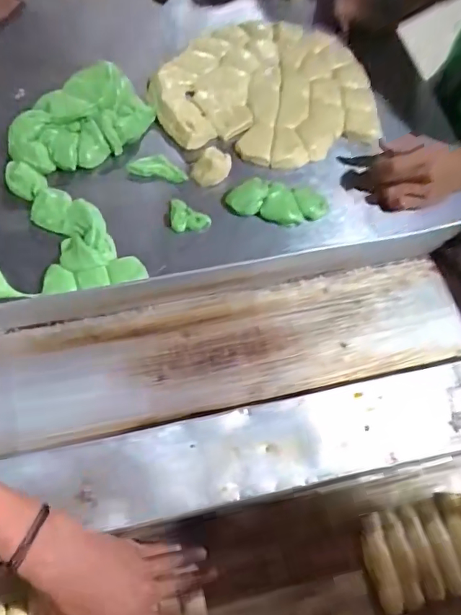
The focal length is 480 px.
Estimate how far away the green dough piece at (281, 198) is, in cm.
68.1
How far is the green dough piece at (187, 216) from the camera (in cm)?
67.8
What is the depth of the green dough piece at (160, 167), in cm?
70.2
